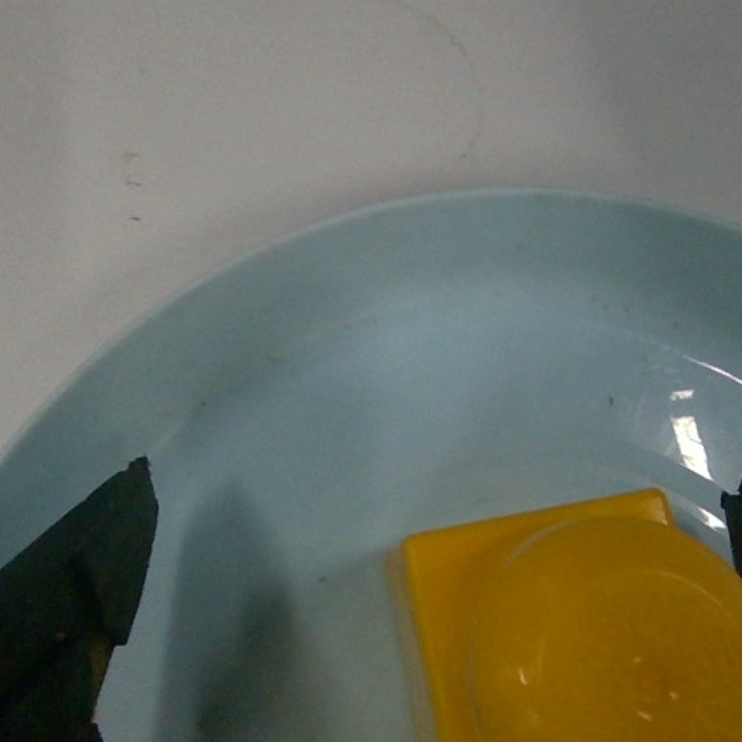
Query: What's the lateral misalignment of the glossy orange-yellow plastic brick seen at (589, 627) relative to the jaws in mm? Roughly is fine.
Result: It comes to 12mm to the right.
